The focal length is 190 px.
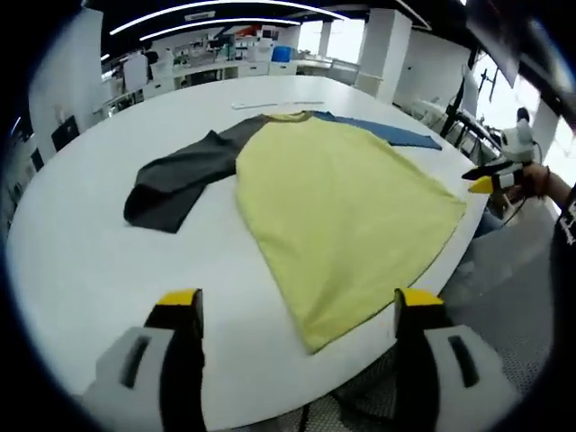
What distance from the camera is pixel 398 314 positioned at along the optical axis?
8.9cm

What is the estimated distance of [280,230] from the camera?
0.677ft

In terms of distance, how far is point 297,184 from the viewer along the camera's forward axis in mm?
258

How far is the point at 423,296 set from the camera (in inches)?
3.46

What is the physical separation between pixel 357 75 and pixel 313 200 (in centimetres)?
285.8

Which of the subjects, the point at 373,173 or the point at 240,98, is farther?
the point at 240,98

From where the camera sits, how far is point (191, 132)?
0.353 metres

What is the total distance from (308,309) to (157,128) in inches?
21.57

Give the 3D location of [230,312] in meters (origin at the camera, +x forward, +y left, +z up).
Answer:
(0.143, 0.058, -0.090)

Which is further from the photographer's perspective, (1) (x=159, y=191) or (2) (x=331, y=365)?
(1) (x=159, y=191)

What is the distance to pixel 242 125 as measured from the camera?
371mm

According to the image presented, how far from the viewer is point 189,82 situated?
85.73 inches

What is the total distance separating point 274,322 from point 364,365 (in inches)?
3.63

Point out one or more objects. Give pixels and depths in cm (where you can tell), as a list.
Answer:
- thin pale strip [274, 103]: 50.3 cm
- round white table [81, 252]

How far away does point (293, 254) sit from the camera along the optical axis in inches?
7.43

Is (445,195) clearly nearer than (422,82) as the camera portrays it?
Yes

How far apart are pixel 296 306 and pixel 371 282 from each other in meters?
0.080

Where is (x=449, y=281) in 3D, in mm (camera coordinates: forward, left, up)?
(175, -201, -92)
